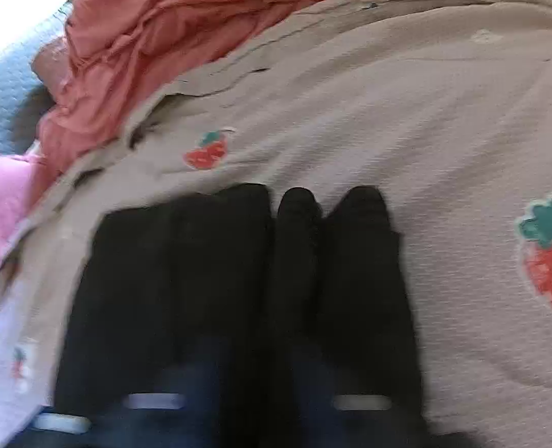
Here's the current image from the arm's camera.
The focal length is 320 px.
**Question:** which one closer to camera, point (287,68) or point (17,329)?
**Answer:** Point (287,68) is closer to the camera.

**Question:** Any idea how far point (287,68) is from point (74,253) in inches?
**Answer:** Roughly 13.8 inches in a straight line.

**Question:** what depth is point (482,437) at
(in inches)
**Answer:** About 3.1 inches.

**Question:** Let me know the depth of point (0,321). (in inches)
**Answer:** Roughly 17.5 inches.

